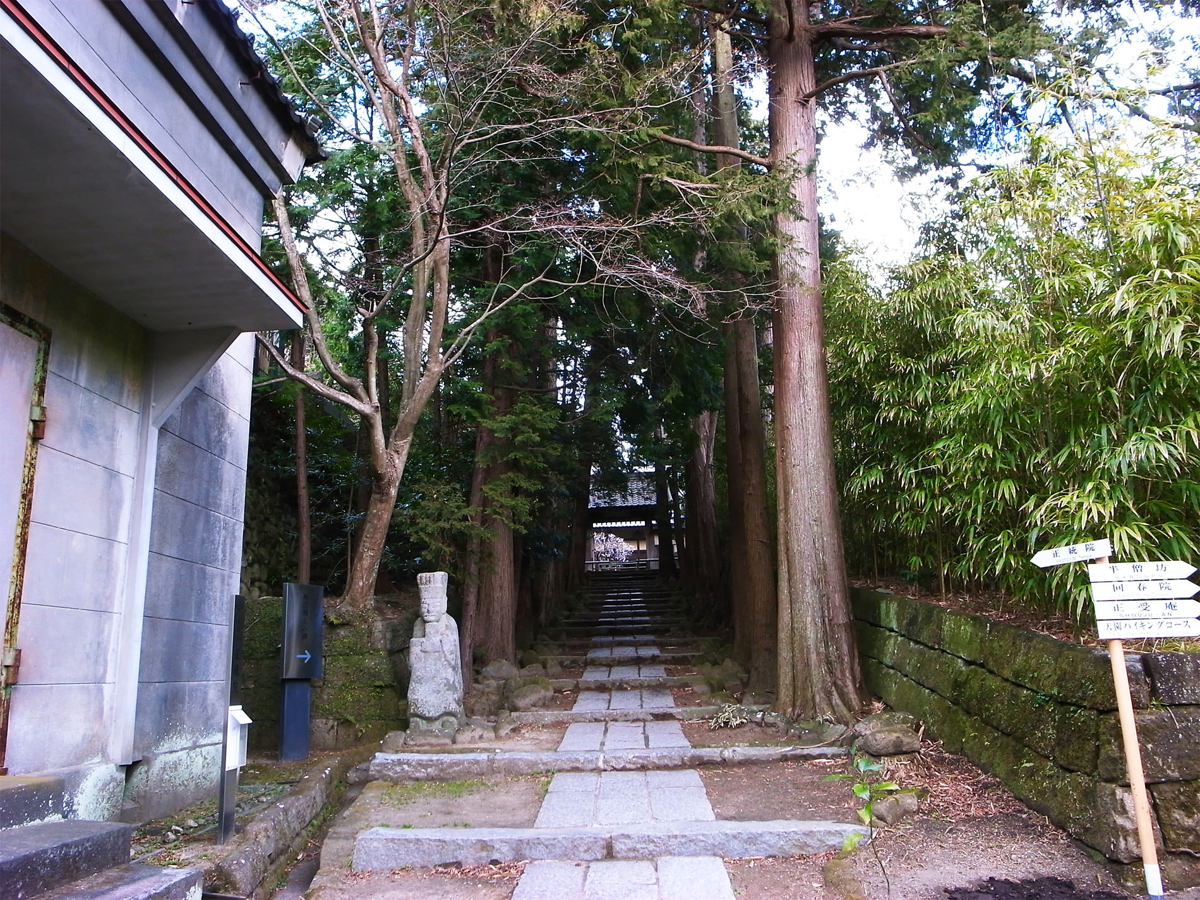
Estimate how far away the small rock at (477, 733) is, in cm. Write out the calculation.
Edge pixels: (454, 736), (495, 736)
True size ≈ 34.0 cm
Apparent size = 495 − 454 = 41 px
Focal length ≈ 810 px
Depth = focal length × true size ÷ apparent size = 810 × 34.0 ÷ 41 = 671.7 cm
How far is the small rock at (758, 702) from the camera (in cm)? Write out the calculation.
Edge pixels: (741, 700), (775, 701)
True size ≈ 33.0 cm
Apparent size = √((775 − 741)² + (701 − 700)²) = 34 px
Depth = focal length × true size ÷ apparent size = 810 × 33.0 ÷ 34 = 786.2 cm
